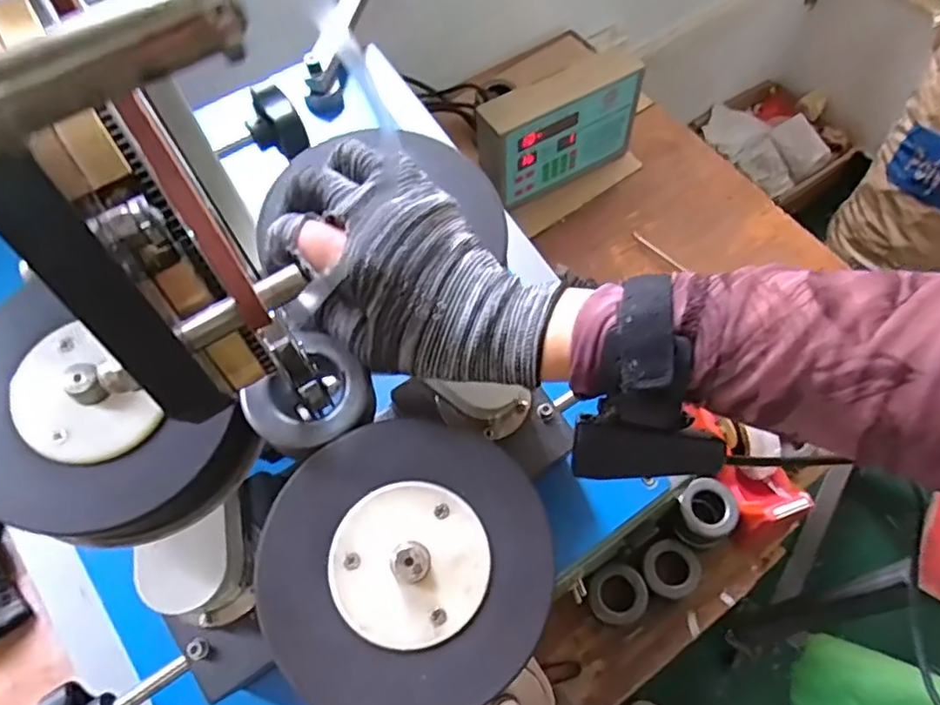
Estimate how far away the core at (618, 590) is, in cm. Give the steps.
Edges: (618, 563), (618, 626)
Physical span ≈ 6.6 cm
Span in pixels = 626 - 563 = 63 px
Focal length ≈ 620 px
Depth = focal length × physical span / span in pixels = 620 × 6.6 / 63 = 65.0 cm
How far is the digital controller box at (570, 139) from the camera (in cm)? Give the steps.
Edges: (478, 161), (642, 84)
Physical span ≈ 24.8 cm
Span in pixels = √((642 - 478)² + (161 - 84)²) = 181 px
Depth = focal length × physical span / span in pixels = 620 × 24.8 / 181 = 85.0 cm
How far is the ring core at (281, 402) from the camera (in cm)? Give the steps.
Edges: (352, 355), (268, 444)
Physical span ≈ 5.9 cm
Span in pixels = √((352 - 268)² + (444 - 355)²) = 122 px
Depth = focal length × physical span / span in pixels = 620 × 5.9 / 122 = 30.0 cm
